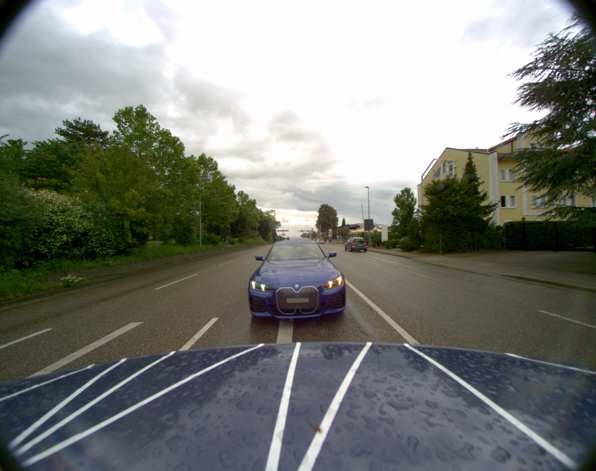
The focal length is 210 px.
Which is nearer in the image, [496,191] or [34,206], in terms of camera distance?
[34,206]

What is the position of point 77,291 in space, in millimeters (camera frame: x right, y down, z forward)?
(-8284, 2020, 7828)

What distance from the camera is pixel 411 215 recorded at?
42.4 metres

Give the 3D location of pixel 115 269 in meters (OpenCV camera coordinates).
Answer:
(-8.82, 1.50, 10.03)

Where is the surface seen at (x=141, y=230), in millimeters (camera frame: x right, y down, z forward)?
(-8412, -392, 11163)

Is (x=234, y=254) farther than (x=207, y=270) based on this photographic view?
Yes

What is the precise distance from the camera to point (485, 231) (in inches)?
616

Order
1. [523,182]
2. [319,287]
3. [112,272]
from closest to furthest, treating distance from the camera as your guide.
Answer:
[319,287] < [523,182] < [112,272]

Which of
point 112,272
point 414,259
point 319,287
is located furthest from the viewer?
point 414,259

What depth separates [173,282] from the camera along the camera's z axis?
8904 millimetres

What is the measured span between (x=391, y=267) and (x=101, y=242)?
14.2m

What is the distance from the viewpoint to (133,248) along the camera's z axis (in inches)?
482

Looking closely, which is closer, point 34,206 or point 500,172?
point 34,206

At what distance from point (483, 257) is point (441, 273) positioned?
21.7 ft

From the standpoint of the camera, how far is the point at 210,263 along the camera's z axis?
15.7 meters

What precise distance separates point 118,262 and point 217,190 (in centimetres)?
1443

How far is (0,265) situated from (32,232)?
1.24 meters

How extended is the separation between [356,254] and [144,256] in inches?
635

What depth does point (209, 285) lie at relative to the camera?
7821mm

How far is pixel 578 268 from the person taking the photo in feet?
28.9

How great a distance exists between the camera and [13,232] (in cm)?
677

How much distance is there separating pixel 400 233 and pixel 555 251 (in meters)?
31.0

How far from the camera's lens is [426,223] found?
16.7 metres
